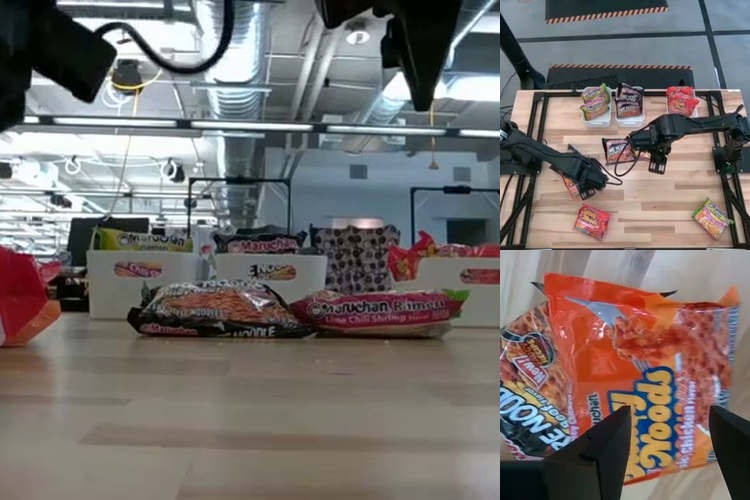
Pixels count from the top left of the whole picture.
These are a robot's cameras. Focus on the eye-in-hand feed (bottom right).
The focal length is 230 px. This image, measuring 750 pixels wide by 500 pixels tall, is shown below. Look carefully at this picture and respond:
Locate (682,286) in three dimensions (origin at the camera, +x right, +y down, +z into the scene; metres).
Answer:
(0.042, -0.065, 0.163)

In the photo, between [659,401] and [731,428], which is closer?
[731,428]

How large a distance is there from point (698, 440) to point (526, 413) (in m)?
0.127

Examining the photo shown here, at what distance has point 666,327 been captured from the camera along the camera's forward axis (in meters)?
0.132

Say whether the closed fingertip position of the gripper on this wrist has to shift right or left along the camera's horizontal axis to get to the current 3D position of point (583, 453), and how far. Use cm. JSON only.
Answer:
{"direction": "left", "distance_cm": 3.3}

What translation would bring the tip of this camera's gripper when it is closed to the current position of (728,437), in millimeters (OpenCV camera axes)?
(17, 3, -27)

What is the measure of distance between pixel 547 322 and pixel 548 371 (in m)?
0.033

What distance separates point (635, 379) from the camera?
14.0 cm

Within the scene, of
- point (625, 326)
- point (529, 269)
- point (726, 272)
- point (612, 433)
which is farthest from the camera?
point (529, 269)

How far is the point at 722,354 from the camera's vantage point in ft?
0.451

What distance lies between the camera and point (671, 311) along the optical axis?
5.22 inches

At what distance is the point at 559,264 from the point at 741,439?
0.175m

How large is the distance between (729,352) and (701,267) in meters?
0.065

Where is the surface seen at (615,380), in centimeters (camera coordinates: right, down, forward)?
(-0.5, 0.3, 14.1)

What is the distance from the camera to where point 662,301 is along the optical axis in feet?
0.442

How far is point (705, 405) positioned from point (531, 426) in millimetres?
129

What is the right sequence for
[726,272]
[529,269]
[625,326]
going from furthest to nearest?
[529,269], [726,272], [625,326]

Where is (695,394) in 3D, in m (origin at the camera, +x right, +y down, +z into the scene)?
(0.046, 0.012, 0.142)

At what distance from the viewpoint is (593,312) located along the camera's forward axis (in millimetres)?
132

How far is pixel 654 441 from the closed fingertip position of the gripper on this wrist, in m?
0.053

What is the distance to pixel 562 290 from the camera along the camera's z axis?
131 millimetres

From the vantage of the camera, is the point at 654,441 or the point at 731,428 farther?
the point at 654,441

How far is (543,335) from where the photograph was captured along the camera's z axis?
159mm

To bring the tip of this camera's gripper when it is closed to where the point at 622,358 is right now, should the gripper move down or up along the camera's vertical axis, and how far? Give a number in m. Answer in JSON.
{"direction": "up", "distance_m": 0.030}

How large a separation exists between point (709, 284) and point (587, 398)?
0.386ft

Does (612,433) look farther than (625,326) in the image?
No

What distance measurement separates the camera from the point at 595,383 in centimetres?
14.2
